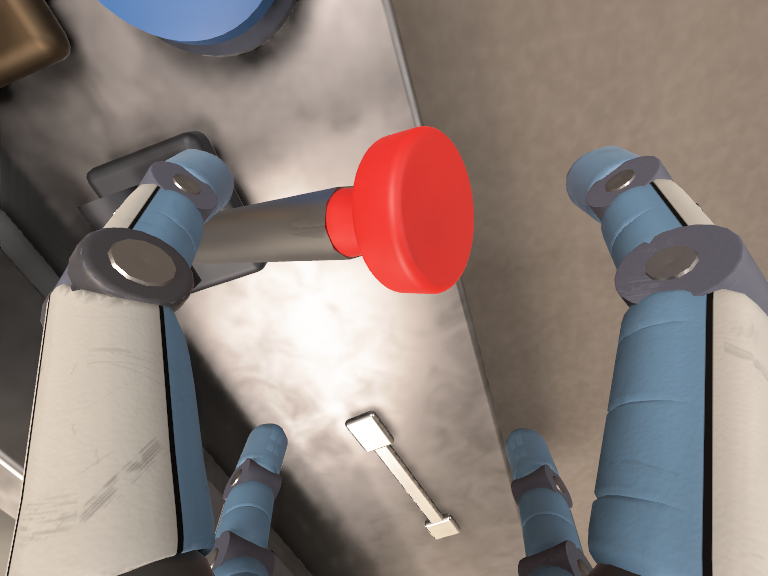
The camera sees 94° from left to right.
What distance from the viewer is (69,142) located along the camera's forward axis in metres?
0.379

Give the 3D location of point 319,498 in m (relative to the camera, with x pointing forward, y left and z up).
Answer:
(0.676, 0.123, -0.401)

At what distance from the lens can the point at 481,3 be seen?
1.018m

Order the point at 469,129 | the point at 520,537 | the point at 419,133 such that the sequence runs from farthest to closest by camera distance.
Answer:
1. the point at 469,129
2. the point at 520,537
3. the point at 419,133

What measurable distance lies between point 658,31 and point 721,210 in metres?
0.694

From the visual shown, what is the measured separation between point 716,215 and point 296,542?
68.31 inches

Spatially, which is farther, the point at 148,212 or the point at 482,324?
the point at 482,324

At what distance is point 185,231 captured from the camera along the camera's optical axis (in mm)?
77

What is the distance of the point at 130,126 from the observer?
14.70 inches

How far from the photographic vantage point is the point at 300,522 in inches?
28.00

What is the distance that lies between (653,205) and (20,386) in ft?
1.572

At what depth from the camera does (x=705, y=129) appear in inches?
46.65

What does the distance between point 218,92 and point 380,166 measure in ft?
1.085

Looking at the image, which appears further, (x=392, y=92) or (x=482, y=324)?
(x=482, y=324)

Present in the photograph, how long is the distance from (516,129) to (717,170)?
0.746 meters

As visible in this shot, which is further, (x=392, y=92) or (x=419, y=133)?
(x=392, y=92)

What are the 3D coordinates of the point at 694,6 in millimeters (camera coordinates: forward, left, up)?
(1030, -901, 817)

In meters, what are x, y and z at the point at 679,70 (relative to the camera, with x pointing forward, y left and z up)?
(1.104, -0.919, 0.677)

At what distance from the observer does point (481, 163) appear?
4.009 ft

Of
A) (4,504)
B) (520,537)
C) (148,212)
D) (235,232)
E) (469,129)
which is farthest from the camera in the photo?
(469,129)

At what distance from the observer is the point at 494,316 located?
4.966ft

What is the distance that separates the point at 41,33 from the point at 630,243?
0.473 meters

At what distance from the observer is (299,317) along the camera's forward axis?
1.598ft
